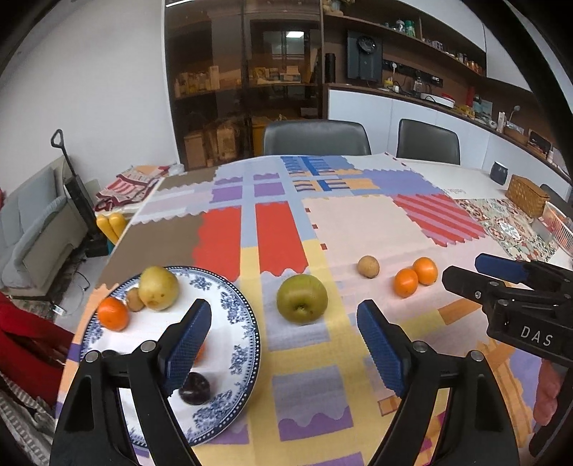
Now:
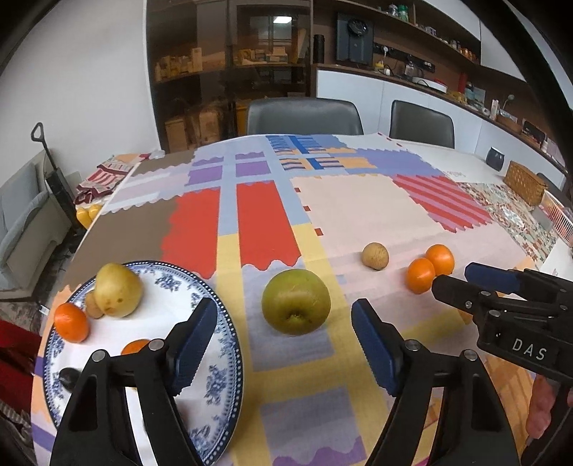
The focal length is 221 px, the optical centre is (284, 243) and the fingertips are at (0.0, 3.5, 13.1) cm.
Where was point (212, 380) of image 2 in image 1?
[236, 355]
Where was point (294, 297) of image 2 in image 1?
[300, 294]
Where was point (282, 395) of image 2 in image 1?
[289, 370]
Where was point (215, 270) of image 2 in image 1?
[239, 275]
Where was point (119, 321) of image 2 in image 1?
[156, 313]
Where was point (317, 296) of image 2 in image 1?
[317, 294]
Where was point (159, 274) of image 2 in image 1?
[192, 276]
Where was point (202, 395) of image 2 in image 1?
[228, 368]
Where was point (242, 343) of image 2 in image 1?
[260, 329]
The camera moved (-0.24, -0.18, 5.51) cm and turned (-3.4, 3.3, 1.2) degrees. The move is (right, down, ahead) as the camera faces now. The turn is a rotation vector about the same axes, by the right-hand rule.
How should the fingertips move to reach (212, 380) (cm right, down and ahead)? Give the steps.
In image 1: (236, 355)
Lens distortion: too large to triangulate
Depth ≈ 12.3 cm
Right of the camera ≈ -4.9 cm
Down from the camera ≈ 9.2 cm
Offset = (right, down, depth) − fingertips = (-4.9, 9.2, 12.3) − (0.0, 3.5, 13.1) = (-4.9, 5.7, -0.8) cm
Would the fingertips close on that exact spot? no
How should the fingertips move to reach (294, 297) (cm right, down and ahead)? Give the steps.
In image 1: (300, 294)
Lens distortion: small
Without the rotation = (300, 294) rotated by (3.4, -3.3, -1.2) degrees = (288, 280)
Shift in y = 280 − 297 = -17 px
Pixels from centre = 280 − 243 = 37 px
Depth = (focal length × move down − pixels from centre × move ahead) ÷ shift = (221 × (-0.18) − 37 × 5.51) ÷ (-17) = (-39.78 − 203.87) ÷ (-17) = -243.65 ÷ (-17) = 14.3 cm
Right of the camera = (x − centre x) × depth ÷ focal length = (294 − 284) × 14.3 ÷ 221 = 0.6 cm
Down from the camera = (y − centre y) × depth ÷ focal length = (297 − 243) × 14.3 ÷ 221 = 3.5 cm
Offset = (right, down, depth) − fingertips = (0.6, 3.5, 14.3) − (0.0, 3.5, 13.1) = (0.6, 0.0, 1.2) cm
Would the fingertips close on that exact spot? maybe
